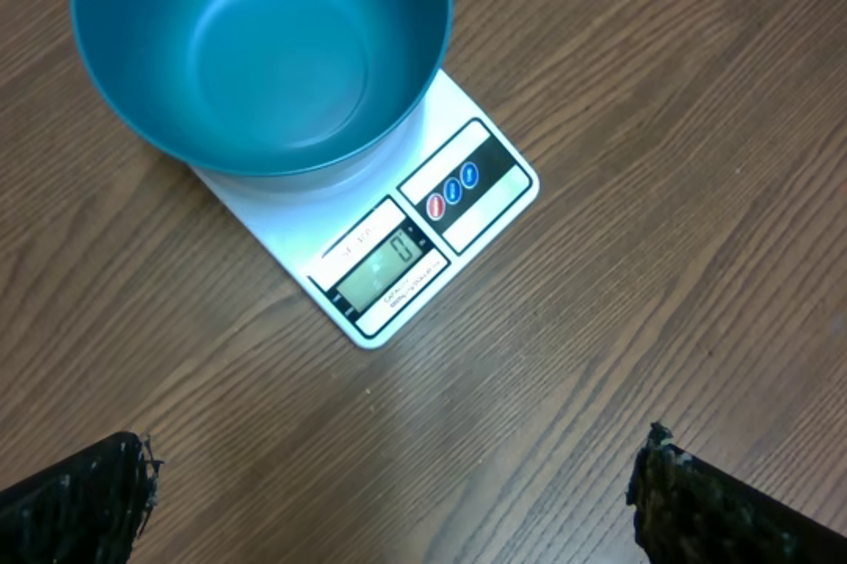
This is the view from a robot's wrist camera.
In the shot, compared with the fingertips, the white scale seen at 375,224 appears higher.
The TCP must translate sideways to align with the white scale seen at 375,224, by 0.5 in left.
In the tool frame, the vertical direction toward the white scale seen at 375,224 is down.
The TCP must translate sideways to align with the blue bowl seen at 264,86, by 2.9 in left.
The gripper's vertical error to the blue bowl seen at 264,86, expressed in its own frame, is 1.8 in up.
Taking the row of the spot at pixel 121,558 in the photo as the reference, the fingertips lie above it.
